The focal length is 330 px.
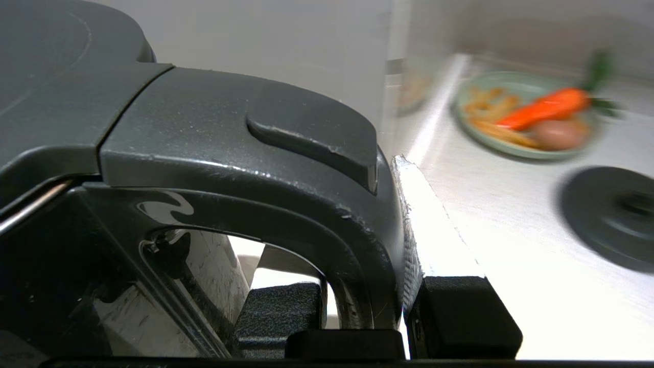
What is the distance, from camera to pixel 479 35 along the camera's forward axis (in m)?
0.539

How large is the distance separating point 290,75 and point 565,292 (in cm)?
33.0

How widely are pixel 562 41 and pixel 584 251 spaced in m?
0.332

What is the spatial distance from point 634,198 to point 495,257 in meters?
0.178

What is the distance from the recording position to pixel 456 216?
15.35 inches

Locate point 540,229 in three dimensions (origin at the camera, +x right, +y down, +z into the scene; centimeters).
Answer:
(24.1, 4.5, 37.4)

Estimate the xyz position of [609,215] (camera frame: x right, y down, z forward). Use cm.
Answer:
(31.1, 2.8, 36.3)

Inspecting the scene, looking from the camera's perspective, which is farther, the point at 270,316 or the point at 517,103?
the point at 517,103

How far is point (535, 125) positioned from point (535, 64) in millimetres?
154

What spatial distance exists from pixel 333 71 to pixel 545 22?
1.462ft

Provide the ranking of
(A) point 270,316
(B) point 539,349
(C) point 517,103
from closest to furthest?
(A) point 270,316
(B) point 539,349
(C) point 517,103

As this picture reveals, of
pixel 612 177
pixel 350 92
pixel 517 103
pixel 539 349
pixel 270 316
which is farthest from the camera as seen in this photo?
pixel 517 103

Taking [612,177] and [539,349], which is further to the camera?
[612,177]

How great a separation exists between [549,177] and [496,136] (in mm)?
83

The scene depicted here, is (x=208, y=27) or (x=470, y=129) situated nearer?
(x=208, y=27)

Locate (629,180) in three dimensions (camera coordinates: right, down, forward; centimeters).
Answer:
(36.2, -1.1, 39.4)

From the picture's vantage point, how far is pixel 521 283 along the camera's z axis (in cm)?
33.2

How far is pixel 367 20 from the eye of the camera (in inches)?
7.59

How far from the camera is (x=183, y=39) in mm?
262

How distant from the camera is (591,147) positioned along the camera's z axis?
0.455 metres

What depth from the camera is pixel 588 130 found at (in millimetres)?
452

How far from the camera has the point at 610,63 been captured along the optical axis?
0.487 m

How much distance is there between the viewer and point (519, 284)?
0.331 m
